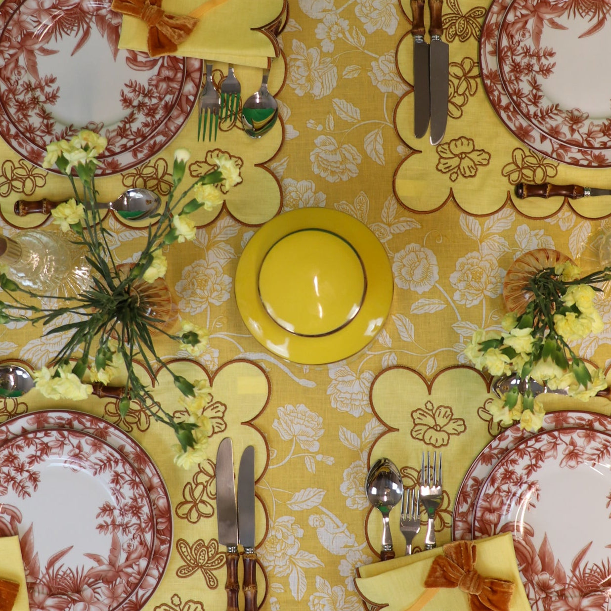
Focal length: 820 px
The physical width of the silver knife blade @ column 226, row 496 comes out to 0.9 inches.
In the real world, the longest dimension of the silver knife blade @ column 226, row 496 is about 5.2 inches.
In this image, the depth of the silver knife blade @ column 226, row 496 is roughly 39.4 inches.
